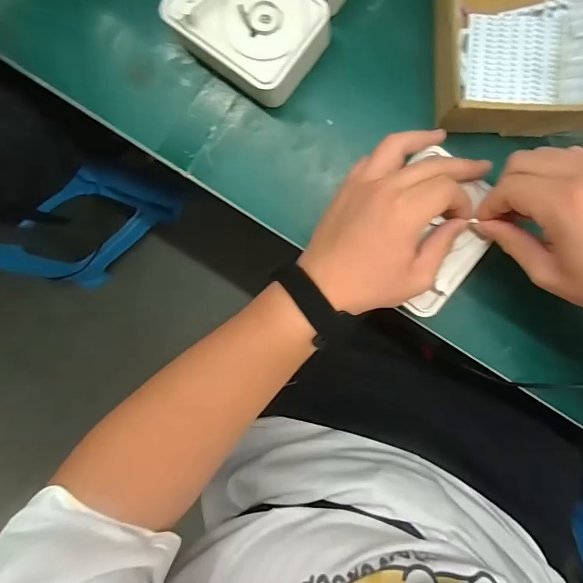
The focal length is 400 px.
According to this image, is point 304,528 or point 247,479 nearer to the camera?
point 304,528

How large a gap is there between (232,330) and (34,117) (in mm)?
470

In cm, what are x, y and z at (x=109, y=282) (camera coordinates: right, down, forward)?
(-49.2, -3.6, 116.1)

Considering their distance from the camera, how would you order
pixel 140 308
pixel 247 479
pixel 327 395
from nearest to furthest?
pixel 247 479, pixel 327 395, pixel 140 308

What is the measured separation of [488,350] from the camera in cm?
36.8

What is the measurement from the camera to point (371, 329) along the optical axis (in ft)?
1.643

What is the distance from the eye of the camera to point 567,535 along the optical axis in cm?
47.2

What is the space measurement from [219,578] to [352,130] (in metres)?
0.404

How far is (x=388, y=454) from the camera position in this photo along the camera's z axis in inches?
16.39

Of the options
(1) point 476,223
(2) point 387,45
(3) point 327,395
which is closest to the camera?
(1) point 476,223

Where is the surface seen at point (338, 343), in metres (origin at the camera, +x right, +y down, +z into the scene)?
(0.063, 0.061, 0.503)

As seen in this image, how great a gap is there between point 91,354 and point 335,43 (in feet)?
3.640

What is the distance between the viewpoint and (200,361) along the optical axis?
0.321m

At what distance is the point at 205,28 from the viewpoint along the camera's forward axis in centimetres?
32.8

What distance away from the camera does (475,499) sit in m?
0.414

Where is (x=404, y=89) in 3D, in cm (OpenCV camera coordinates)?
(11.2, -19.8, 35.9)

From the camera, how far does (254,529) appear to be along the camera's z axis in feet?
1.272

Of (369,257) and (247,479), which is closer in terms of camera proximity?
(369,257)

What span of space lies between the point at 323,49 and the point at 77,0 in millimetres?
278

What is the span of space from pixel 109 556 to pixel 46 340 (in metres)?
0.971

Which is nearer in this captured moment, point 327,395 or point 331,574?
point 331,574

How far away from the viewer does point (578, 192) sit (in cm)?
21.9

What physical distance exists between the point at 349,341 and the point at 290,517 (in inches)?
7.71
